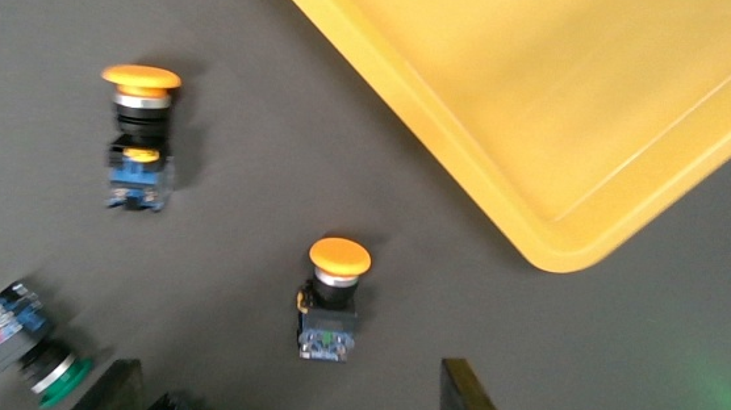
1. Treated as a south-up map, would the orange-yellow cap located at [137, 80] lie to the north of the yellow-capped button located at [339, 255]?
no
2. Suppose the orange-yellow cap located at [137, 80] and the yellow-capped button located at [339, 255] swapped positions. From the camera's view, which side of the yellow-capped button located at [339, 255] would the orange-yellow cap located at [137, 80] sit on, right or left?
right
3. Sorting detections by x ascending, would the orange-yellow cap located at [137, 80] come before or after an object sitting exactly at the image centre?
before
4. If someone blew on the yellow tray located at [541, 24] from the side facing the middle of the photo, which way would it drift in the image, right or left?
right
